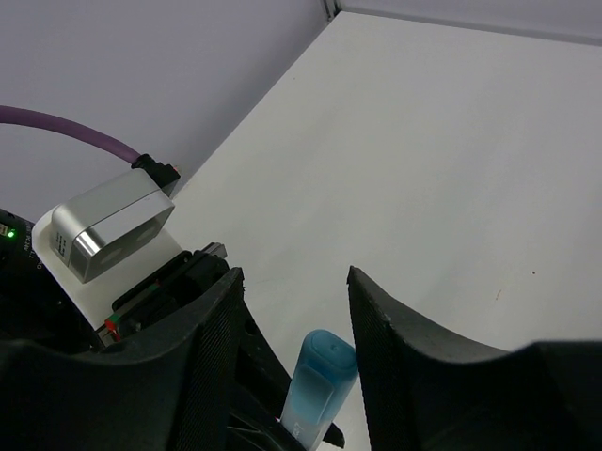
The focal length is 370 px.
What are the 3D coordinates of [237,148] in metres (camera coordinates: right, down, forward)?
(-0.112, -0.141, 0.669)

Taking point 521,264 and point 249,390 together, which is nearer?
point 249,390

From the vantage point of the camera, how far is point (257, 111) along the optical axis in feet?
2.299

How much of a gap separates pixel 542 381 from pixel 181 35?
695 millimetres

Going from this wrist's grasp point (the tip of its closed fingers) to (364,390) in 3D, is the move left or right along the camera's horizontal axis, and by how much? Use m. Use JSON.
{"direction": "right", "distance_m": 0.022}

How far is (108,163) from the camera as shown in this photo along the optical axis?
613 mm

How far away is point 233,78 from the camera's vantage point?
0.715m

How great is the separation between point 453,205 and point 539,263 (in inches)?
4.65

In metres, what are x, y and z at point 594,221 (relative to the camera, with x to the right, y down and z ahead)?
(0.330, -0.006, 0.407)

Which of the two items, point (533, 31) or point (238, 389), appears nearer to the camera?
point (238, 389)

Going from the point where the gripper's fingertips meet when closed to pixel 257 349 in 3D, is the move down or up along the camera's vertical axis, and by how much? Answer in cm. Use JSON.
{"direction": "down", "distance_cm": 4.5}

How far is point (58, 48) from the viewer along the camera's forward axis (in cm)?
49.3

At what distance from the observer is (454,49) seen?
1.992 feet

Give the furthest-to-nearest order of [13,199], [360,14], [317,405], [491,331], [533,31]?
[360,14]
[533,31]
[13,199]
[491,331]
[317,405]

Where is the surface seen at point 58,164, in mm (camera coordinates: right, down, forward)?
(-368, -94, 557)

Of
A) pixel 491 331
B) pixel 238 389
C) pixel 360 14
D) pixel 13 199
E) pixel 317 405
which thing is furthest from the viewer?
pixel 360 14

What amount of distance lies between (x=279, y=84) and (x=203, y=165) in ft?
0.722

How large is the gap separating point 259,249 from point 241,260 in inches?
1.25

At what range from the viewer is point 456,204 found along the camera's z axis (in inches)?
18.62

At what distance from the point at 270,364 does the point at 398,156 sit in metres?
0.419

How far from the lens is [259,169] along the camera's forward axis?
625mm

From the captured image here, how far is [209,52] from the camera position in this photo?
0.655 meters

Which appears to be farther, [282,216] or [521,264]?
[282,216]

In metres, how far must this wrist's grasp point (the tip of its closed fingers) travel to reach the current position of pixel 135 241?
0.074

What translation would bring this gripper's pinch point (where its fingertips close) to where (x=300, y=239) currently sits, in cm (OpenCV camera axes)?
(0.4, -0.3, 38.0)

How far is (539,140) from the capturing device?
476 mm

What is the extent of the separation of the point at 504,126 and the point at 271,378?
1.587 ft
